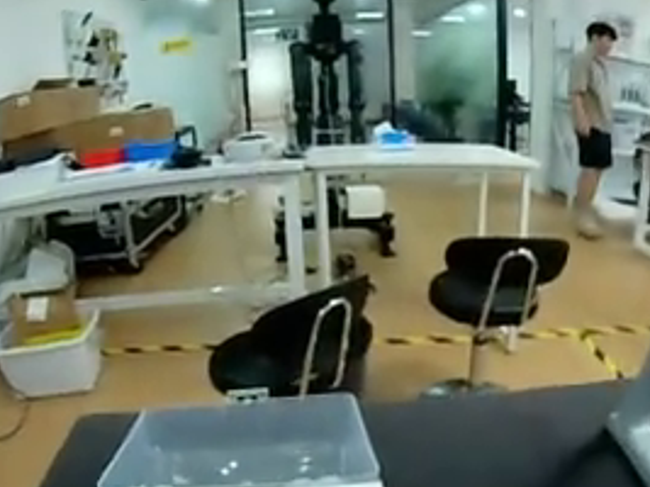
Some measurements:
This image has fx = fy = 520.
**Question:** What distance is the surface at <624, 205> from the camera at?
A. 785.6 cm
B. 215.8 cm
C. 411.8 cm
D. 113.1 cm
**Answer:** C. 411.8 cm

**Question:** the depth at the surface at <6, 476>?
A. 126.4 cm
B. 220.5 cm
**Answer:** A. 126.4 cm

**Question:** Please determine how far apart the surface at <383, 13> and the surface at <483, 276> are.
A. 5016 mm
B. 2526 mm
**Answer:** A. 5016 mm

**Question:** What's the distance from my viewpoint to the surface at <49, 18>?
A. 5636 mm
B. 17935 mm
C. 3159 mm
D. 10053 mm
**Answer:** C. 3159 mm

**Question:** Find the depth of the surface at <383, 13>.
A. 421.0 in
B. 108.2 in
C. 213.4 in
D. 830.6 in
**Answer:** C. 213.4 in

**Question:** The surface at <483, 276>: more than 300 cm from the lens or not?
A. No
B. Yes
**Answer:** A. No

